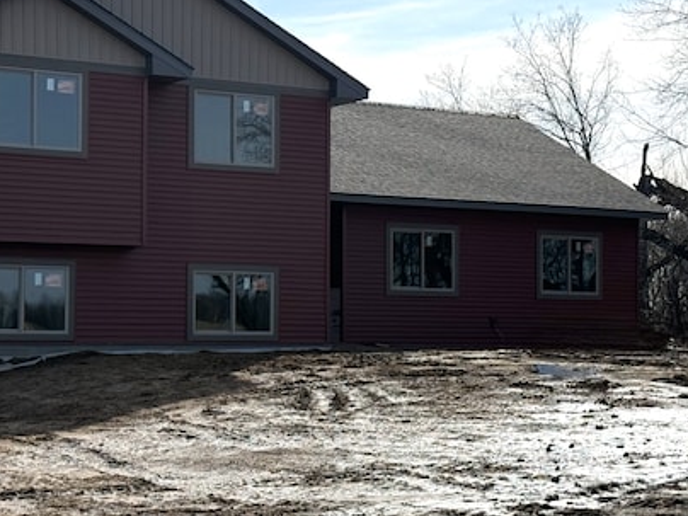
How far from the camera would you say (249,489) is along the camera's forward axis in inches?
447

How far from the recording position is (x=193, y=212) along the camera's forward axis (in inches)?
954

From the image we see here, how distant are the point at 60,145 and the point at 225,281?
3.98 meters

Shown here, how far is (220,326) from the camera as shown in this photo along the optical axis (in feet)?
80.7

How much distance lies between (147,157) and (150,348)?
3.10 m

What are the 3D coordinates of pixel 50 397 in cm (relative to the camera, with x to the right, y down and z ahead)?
(-381, 181, 1895)

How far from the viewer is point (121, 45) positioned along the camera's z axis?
2277cm

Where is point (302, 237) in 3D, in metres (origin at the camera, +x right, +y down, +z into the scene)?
(-0.72, -0.35, 25.24)

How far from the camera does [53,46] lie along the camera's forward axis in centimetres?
2221

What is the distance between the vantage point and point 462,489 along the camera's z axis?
11077mm

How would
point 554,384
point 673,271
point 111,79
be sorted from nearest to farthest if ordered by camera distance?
point 554,384 → point 111,79 → point 673,271

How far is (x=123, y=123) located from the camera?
895 inches

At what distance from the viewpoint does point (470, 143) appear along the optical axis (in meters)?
32.3

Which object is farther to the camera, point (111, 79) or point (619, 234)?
point (619, 234)

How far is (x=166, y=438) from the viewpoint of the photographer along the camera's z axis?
49.6 feet

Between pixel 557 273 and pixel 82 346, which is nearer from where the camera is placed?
pixel 82 346

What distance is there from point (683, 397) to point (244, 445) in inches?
222

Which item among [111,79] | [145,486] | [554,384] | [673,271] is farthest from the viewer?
[673,271]

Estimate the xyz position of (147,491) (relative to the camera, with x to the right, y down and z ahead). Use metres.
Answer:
(-1.53, 1.81, 11.36)

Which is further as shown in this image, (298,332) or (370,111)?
(370,111)

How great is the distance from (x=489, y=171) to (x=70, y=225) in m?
10.8

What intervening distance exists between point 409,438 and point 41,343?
990 cm

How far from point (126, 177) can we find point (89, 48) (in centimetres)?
207
